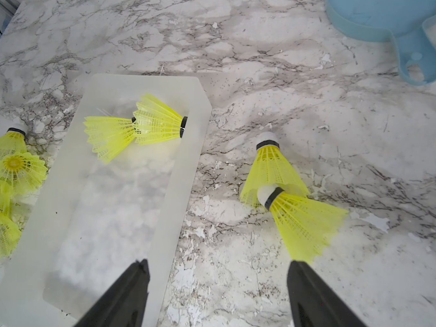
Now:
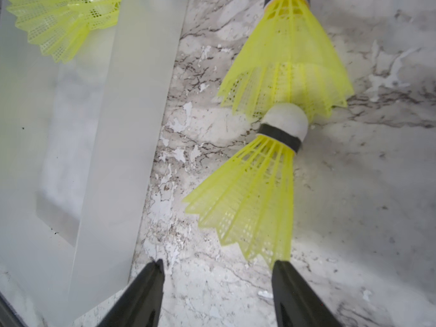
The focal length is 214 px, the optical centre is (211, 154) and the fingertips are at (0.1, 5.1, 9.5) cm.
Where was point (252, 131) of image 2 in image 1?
[251, 215]
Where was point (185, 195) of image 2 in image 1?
[205, 263]
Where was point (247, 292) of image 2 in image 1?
out of view
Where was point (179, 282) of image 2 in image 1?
out of view
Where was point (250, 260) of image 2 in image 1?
[258, 308]
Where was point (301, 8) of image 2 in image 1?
[277, 155]
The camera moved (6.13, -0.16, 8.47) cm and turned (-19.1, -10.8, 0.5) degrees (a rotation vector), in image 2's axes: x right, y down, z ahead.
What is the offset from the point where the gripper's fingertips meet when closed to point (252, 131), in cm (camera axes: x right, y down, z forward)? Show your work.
Match in image 1: (251, 215)
Lens distortion: small
With the camera's turn undone = (251, 215) rotated by (19.1, 10.8, -0.5) degrees = (293, 143)
Disparity in x = 293 - 252 = 41 px
Pixels from centre = 293 - 211 = 82 px
Depth = (focal length * move right - pixels from centre * move ahead) / disparity = (214 * 6.13 - 82 * 8.47) / 41 = (1311.82 - 694.54) / 41 = 617.28 / 41 = 15.1 cm
Right of the camera = (x - centre x) * depth / focal length = (252 - 211) * 15.1 / 214 = 2.9 cm
Down from the camera = (y - centre y) * depth / focal length = (131 - 154) * 15.1 / 214 = -1.6 cm
Offset = (right, down, depth) - fingertips = (2.9, -1.6, 15.1) - (0.1, 5.1, 9.5) = (2.8, -6.7, 5.6) cm
Between the fingers? no
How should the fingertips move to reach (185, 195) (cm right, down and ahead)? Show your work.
Match in image 1: (205, 263)
Lens distortion: small
With the camera's turn undone = (205, 263) rotated by (19.1, 10.8, -0.5) degrees = (245, 184)
Disparity in x = 245 - 185 = 60 px
Pixels from centre = 245 - 211 = 34 px
Depth = (focal length * move right - pixels from centre * move ahead) / disparity = (214 * 6.13 - 34 * 8.47) / 60 = (1311.82 - 287.98) / 60 = 1023.84 / 60 = 17.1 cm
Right of the camera ≈ -2.1 cm
Down from the camera ≈ 3.0 cm
Offset = (right, down, depth) - fingertips = (-2.1, 3.0, 17.1) - (0.1, 5.1, 9.5) = (-2.2, -2.1, 7.6) cm
Between the fingers? no
